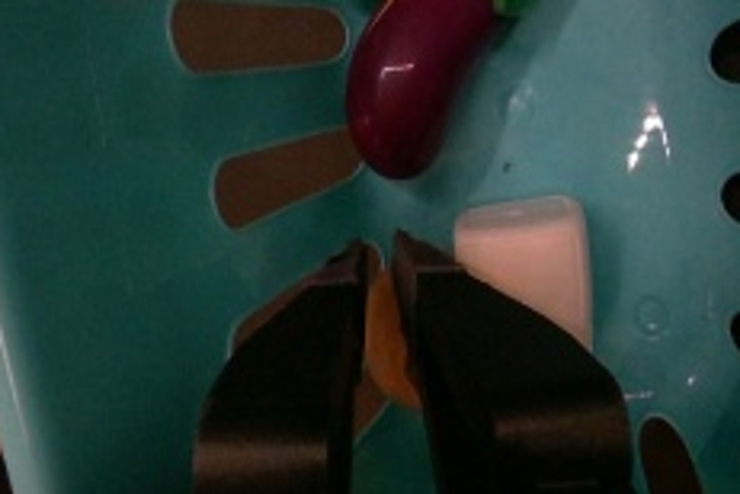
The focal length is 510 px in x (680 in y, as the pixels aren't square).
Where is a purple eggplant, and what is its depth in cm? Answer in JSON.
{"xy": [411, 65], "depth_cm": 14.7}
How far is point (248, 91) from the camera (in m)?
0.131
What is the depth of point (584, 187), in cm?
16.7
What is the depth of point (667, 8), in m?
0.152
